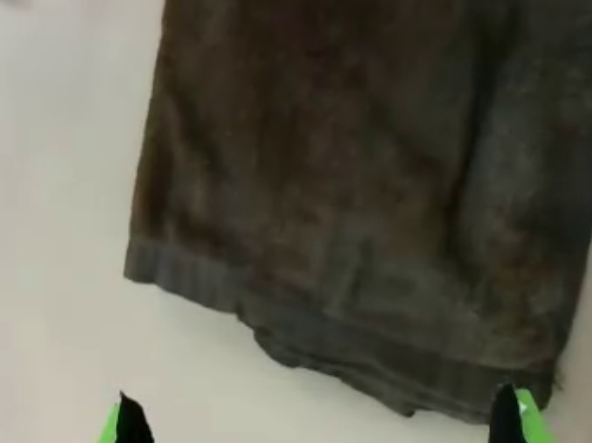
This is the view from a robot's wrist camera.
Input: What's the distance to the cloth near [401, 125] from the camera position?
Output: 0.187m
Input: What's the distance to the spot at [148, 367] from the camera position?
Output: 0.266m
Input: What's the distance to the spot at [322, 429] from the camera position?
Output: 0.234m
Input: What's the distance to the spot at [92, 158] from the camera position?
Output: 0.257m
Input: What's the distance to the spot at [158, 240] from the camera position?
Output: 0.231m
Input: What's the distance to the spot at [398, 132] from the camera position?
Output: 0.188m
